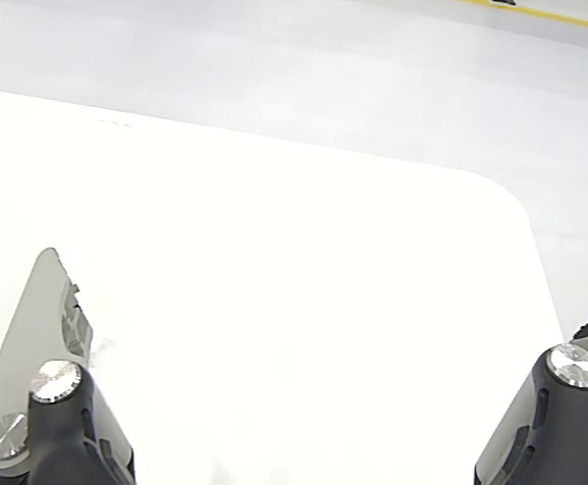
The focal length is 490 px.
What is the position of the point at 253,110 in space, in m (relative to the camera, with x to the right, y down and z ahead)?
(-0.154, -0.397, 1.539)

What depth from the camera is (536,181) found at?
1.477m

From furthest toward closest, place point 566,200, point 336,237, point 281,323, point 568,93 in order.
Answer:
point 568,93, point 566,200, point 336,237, point 281,323

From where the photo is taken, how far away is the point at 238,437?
0.271 m

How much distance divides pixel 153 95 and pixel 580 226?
4.450 feet

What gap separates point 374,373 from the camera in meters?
0.301

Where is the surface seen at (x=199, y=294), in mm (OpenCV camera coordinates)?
(-67, 38, 328)

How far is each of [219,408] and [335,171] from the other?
8.62 inches

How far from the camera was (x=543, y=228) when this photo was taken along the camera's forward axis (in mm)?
1352

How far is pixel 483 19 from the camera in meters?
2.215

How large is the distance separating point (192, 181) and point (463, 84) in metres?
1.659

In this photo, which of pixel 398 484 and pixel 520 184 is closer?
pixel 398 484

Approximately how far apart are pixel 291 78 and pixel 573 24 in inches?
65.33

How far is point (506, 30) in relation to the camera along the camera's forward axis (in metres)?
2.169

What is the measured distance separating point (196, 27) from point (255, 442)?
1856 mm

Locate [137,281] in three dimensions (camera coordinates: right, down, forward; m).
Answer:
(-0.108, 0.029, 0.330)

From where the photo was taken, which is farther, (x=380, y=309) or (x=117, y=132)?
(x=117, y=132)

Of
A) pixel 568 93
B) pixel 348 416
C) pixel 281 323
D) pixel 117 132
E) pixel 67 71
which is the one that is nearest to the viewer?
pixel 348 416

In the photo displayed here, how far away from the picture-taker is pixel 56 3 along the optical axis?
6.054 feet

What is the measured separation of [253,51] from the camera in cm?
177.8

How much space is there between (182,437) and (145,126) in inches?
10.69

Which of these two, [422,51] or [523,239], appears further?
[422,51]

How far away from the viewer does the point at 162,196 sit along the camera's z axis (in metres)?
0.383
